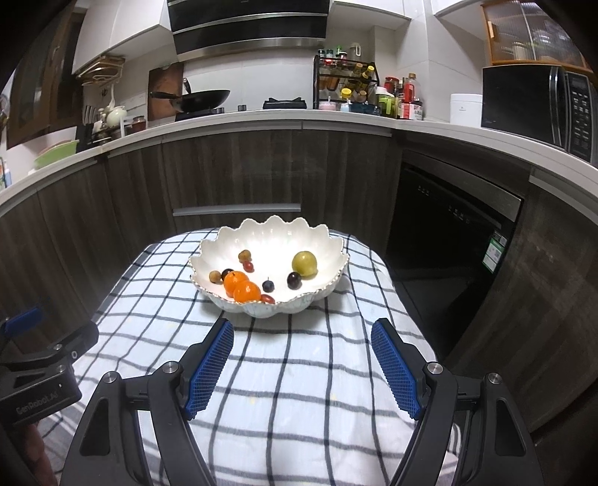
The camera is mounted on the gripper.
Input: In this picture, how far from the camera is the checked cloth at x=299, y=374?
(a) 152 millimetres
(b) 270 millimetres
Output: (b)
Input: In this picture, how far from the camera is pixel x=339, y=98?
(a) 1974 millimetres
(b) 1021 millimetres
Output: (b)
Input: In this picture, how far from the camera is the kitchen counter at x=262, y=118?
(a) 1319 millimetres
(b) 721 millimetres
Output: (b)
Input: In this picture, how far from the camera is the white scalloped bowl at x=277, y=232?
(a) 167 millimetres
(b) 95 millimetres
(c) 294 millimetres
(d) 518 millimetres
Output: (d)
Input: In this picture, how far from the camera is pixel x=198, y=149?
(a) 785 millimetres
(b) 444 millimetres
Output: (a)
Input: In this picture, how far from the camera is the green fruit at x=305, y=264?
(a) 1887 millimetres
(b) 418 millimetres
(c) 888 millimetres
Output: (b)
